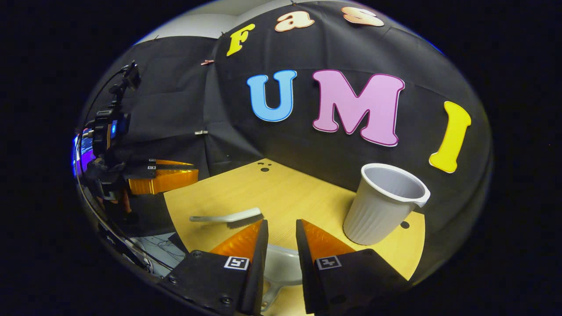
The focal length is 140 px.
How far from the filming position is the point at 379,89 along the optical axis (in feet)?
1.13

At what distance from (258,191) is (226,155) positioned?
1.801ft

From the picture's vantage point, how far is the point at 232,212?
493 mm

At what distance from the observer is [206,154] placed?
3.400 feet

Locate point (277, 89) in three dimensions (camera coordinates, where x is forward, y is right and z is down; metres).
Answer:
(0.627, -0.021, -0.412)

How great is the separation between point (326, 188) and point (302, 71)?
25.92 inches

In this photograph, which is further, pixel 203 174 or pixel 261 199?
pixel 203 174

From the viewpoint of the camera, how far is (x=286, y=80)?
570 millimetres

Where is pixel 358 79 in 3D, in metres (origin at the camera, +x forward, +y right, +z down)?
(0.376, 0.285, -0.345)

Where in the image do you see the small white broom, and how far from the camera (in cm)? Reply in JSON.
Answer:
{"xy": [229, 219], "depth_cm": 39.8}

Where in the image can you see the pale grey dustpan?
(281,265)

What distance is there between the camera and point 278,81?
1.960 ft

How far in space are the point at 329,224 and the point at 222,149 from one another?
3.066 feet

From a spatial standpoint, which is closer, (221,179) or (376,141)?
(376,141)

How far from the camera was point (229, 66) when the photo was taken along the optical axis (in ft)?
2.49

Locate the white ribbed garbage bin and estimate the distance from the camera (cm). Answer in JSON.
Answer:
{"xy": [382, 202], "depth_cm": 25.6}

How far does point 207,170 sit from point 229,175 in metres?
0.40

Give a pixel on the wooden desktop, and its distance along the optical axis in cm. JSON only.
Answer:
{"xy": [298, 193], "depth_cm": 64.3}

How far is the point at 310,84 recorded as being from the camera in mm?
519

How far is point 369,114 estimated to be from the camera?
41.7 cm

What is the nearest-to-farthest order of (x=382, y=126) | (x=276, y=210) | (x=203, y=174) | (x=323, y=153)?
(x=382, y=126), (x=276, y=210), (x=323, y=153), (x=203, y=174)
